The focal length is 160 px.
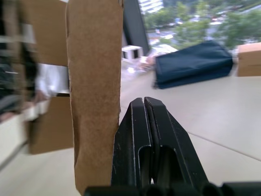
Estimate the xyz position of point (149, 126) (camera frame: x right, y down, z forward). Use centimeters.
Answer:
(0.8, 1.2, 6.8)

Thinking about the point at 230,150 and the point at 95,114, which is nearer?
the point at 95,114

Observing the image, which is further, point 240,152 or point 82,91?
point 240,152

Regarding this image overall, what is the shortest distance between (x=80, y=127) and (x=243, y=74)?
1.558ft

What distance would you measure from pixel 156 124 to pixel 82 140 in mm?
42

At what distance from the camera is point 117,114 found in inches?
3.35

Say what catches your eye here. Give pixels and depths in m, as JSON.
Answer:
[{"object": "broad panel", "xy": [94, 81], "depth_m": 0.081}]

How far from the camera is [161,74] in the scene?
1.574 ft

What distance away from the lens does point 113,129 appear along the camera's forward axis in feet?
0.27

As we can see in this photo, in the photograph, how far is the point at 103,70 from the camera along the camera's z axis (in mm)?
81

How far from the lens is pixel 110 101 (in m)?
0.08

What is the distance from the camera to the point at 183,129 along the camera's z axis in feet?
0.22

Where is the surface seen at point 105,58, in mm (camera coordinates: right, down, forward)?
(-12, -20, 81)

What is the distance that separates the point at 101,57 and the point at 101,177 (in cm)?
6.4

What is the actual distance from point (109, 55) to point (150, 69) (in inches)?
21.83

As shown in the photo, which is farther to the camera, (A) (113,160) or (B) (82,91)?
(B) (82,91)

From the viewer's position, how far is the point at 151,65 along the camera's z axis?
627mm

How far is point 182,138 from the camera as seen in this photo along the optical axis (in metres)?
0.06
